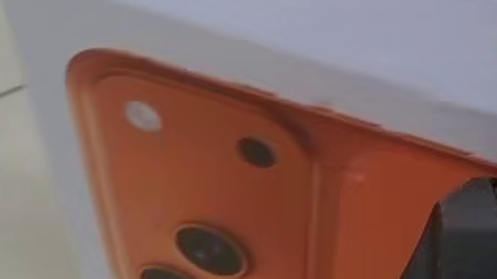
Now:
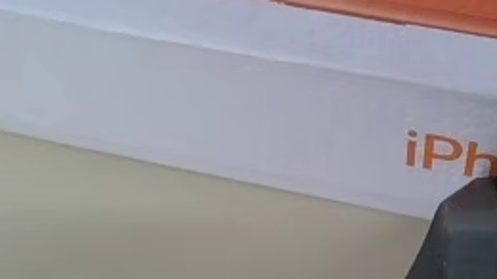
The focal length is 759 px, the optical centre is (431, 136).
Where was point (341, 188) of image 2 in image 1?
hidden
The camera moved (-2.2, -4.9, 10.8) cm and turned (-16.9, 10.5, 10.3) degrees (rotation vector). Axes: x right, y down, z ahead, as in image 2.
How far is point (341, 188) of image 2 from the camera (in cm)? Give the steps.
Same point in image 1: hidden, so can't triangulate
Depth ~ 11.1 cm
